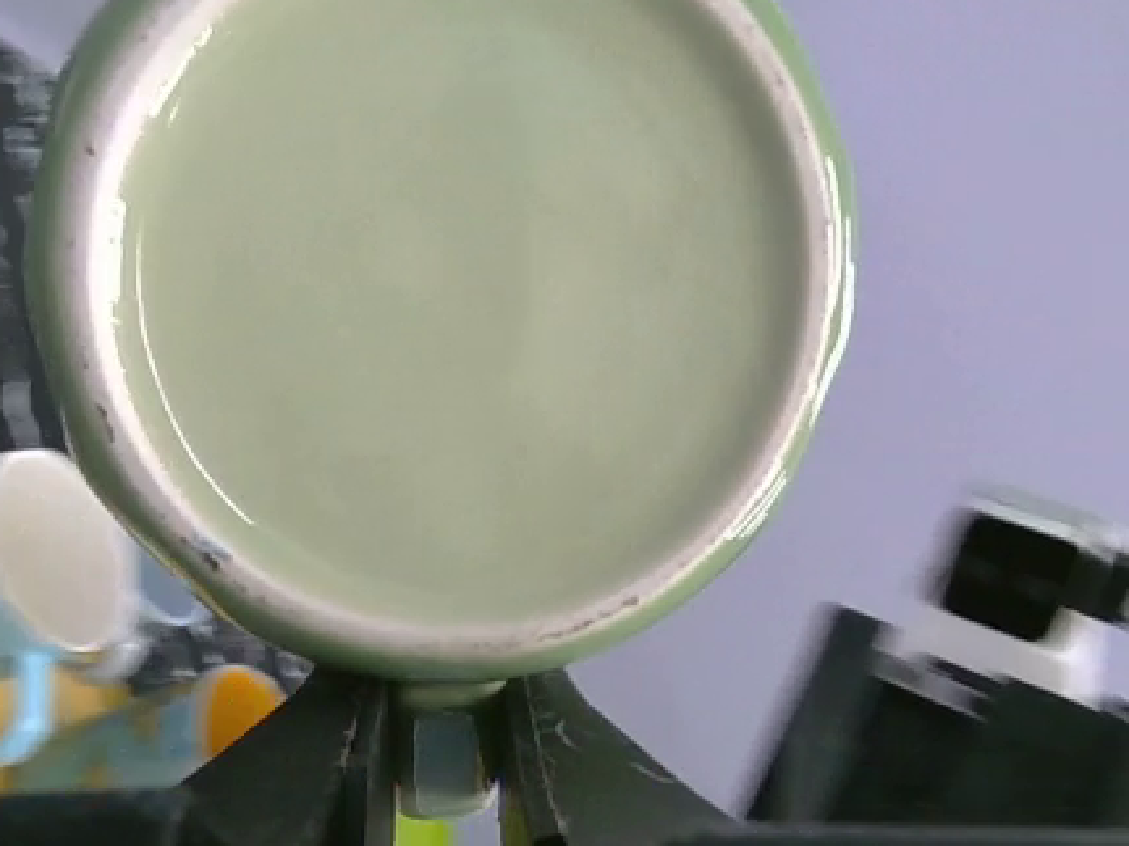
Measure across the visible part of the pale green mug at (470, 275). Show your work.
Actual size ≈ 7.0 cm
Edge pixels: (30, 275), (850, 275)
Apparent size = 850 − 30 = 820 px
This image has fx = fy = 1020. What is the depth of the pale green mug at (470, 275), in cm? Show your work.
Distance = focal length × actual size ÷ apparent size = 1020 × 7.0 ÷ 820 = 8.7 cm
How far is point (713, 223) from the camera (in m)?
0.088
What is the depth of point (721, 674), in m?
0.863
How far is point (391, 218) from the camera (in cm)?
8.6
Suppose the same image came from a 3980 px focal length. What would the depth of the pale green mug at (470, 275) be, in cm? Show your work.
Distance = focal length × actual size ÷ apparent size = 3980 × 7.0 ÷ 820 = 34.0 cm
